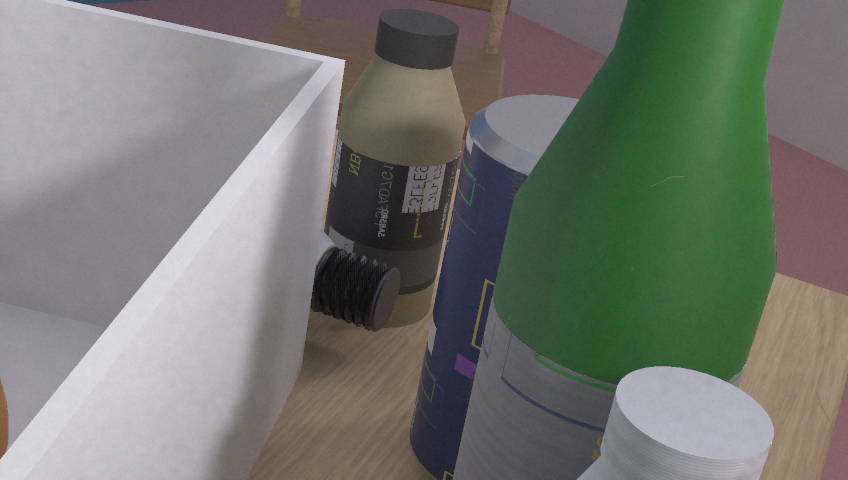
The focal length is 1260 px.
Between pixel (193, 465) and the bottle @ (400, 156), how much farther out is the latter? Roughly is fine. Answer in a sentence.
The bottle @ (400, 156) is 145 millimeters farther back.
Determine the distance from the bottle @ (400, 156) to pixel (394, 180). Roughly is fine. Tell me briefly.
roughly 10 millimeters
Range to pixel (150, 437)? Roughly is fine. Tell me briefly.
About 272 millimeters.
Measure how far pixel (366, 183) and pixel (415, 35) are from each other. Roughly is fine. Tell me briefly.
Around 59 millimeters, point to point.
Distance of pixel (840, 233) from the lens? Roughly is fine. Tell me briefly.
3069 millimeters from the camera.
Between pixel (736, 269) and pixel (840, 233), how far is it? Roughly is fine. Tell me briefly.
About 2964 millimeters.
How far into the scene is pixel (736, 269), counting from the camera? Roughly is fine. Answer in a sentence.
It's 260 millimeters away.
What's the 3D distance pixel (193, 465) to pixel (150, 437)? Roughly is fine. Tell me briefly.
About 50 millimeters, straight-line.
